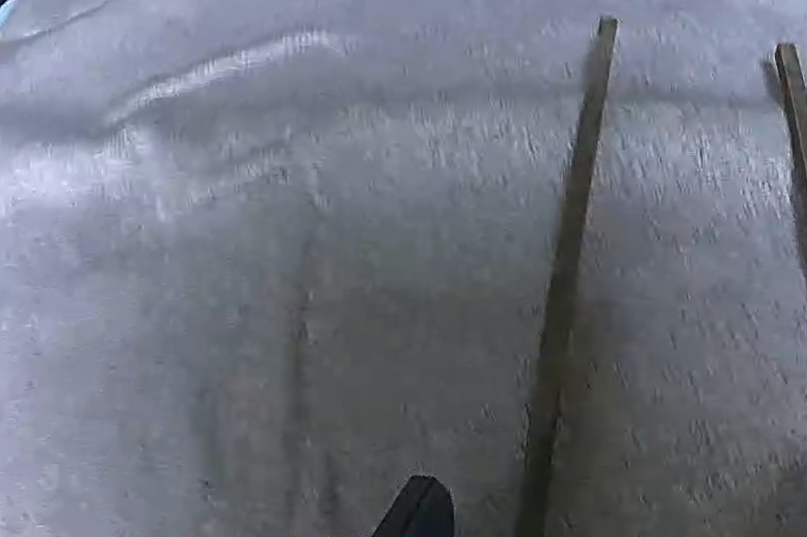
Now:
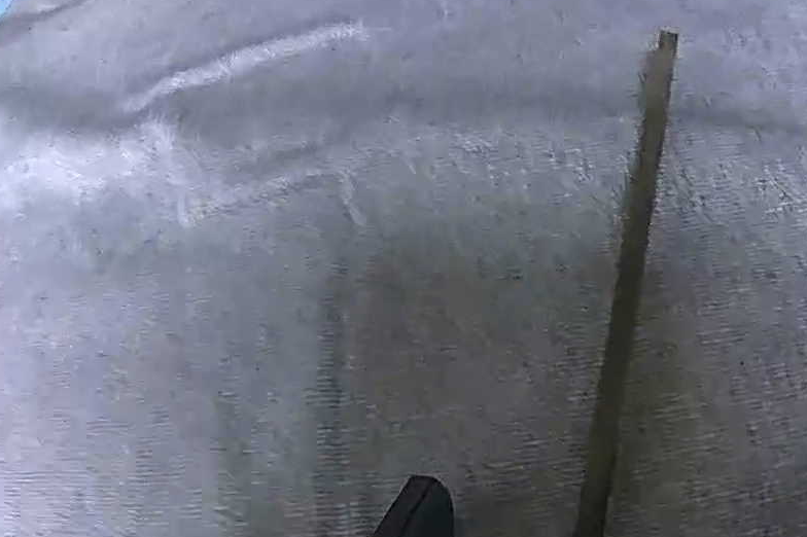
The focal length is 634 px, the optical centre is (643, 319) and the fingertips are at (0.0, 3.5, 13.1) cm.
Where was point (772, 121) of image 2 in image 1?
[711, 95]
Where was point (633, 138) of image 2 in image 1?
[575, 116]
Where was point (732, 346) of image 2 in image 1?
[673, 304]
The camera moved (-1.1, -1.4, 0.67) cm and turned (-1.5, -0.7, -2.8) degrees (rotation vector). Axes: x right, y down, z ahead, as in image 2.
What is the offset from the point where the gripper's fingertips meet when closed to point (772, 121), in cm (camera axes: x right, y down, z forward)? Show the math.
In image 1: (711, 95)
Lens distortion: small
With the camera's turn undone = (711, 95) rotated by (1.5, 0.7, 2.8) degrees = (731, 80)
Disparity in x = 731 − 772 = -41 px
Pixels from centre = 731 − 643 = 88 px
Depth = (focal length × move right − pixels from centre × move ahead) ÷ disparity = (634 × (-1.1) − 88 × 0.67) ÷ (-41) = (-697.4 − 58.96) ÷ (-41) = -756.36 ÷ (-41) = 18.4 cm
Right of the camera ≈ 3.9 cm
Down from the camera ≈ -6.0 cm
From the fingertips = (right, down, depth) − fingertips = (3.9, -6.0, 18.4) − (0.0, 3.5, 13.1) = (3.9, -9.5, 5.3) cm
Would closing now pinch that exact spot? no
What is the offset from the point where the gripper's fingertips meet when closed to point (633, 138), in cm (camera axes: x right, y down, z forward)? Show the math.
In image 1: (575, 116)
Lens distortion: too large to triangulate
Estimated depth ≈ 16.9 cm
Right of the camera ≈ -0.3 cm
Down from the camera ≈ -5.0 cm
From the fingertips = (right, down, depth) − fingertips = (-0.3, -5.0, 16.9) − (0.0, 3.5, 13.1) = (-0.3, -8.5, 3.8) cm
Would closing now pinch that exact spot? no
